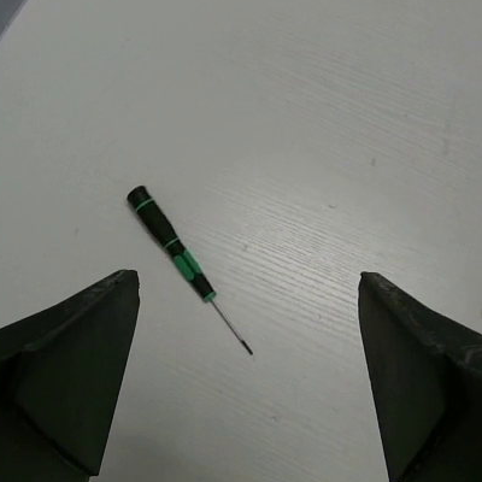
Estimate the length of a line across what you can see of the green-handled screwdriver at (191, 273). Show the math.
Physical span ≈ 14.7 cm
Edges: (133, 191), (250, 354)
Span in the image = √((250 − 133)² + (354 − 191)²) = 201 px
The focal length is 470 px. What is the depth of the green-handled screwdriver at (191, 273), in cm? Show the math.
Depth = focal length × physical span / span in the image = 470 × 14.7 / 201 = 34.4 cm
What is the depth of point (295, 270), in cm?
35.8
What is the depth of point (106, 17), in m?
0.400
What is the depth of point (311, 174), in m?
0.377
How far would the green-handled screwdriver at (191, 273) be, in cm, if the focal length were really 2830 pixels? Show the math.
Depth = focal length × physical span / span in the image = 2830 × 14.7 / 201 = 207.0 cm
